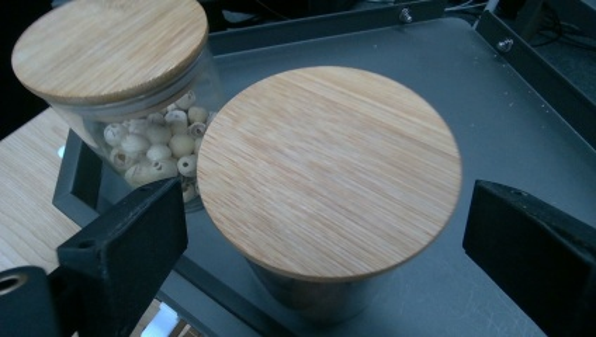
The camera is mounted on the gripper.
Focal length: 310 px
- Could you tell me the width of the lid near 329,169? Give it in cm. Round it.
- Around 6 centimetres across.
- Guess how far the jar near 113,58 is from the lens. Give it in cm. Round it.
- It's roughly 10 centimetres from the lens.
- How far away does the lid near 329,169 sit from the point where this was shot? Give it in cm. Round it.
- 8 centimetres from the camera.
